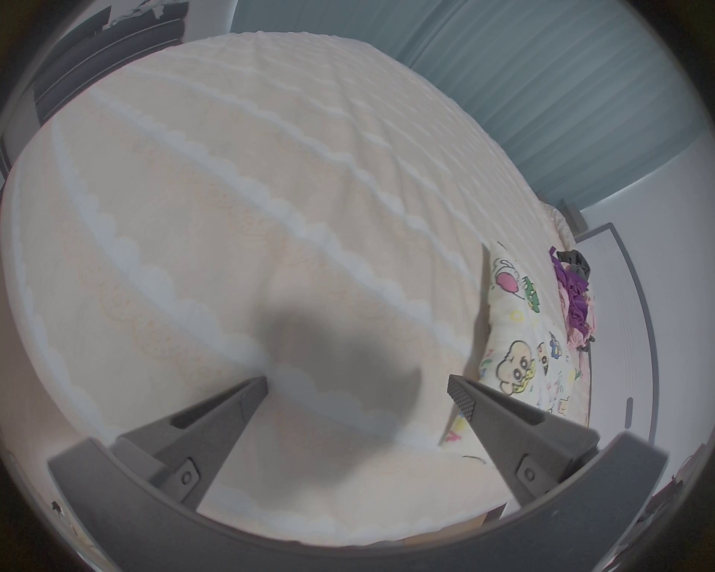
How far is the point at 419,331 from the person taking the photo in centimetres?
12.9

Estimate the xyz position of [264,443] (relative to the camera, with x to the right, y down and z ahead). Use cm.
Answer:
(-4.3, 7.3, 6.9)

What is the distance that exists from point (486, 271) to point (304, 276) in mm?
208

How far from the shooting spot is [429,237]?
0.168 meters

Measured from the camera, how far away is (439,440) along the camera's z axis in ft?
0.347

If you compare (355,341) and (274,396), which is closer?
(274,396)

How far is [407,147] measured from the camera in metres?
0.211

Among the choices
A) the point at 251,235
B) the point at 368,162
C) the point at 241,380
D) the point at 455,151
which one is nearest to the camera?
the point at 241,380

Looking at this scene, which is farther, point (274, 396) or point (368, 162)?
point (368, 162)

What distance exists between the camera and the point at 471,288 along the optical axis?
17.8 cm

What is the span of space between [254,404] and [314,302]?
0.058 m

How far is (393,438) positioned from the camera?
0.311ft

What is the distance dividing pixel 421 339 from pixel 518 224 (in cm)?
44.0

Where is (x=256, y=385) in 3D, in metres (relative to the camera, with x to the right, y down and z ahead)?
(-0.043, 0.042, 0.072)

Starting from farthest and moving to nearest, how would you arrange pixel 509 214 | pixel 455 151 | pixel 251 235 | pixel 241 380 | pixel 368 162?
pixel 509 214, pixel 455 151, pixel 368 162, pixel 251 235, pixel 241 380

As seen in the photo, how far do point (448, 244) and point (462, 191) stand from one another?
13.3cm

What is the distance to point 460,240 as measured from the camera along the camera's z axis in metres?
0.195

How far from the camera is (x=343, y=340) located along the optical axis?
0.103 metres

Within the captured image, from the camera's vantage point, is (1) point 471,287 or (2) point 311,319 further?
(1) point 471,287

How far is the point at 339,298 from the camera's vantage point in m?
0.109

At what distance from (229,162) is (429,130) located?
34.7cm

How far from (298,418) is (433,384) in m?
0.091

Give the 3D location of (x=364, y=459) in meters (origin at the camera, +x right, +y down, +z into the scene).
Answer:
(0.004, 0.095, 0.084)
